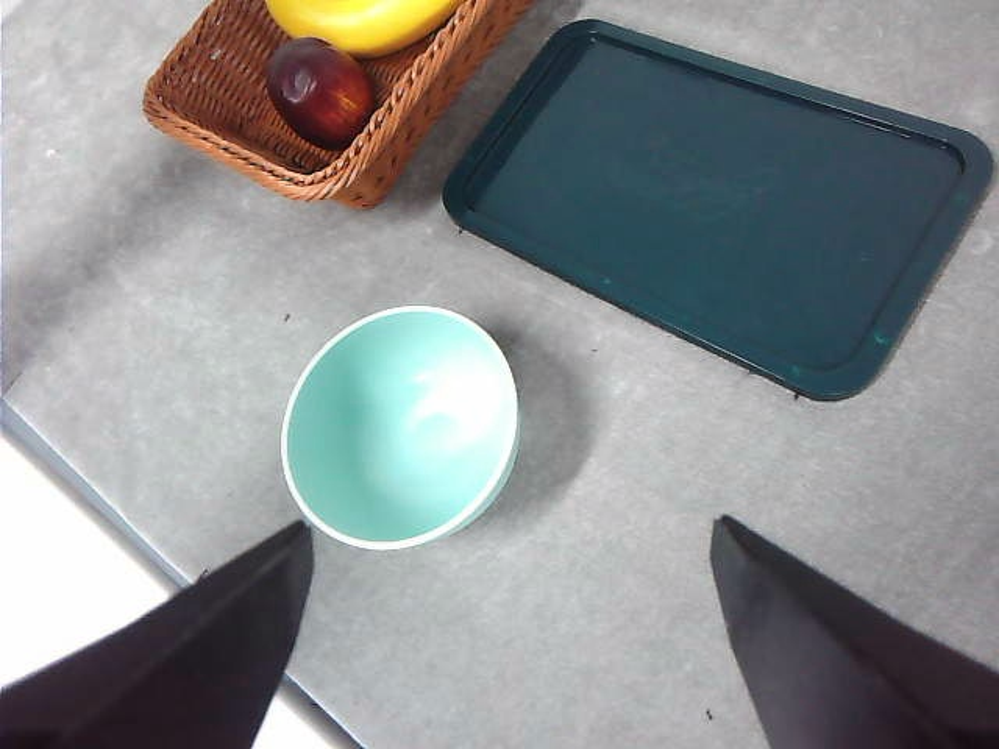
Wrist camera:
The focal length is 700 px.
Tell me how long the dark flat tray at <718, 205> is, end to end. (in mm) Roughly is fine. 270 mm
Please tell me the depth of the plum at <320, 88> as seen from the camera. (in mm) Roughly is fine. 427 mm
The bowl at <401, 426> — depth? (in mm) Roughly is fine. 387 mm
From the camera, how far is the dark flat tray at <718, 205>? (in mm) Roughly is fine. 386 mm
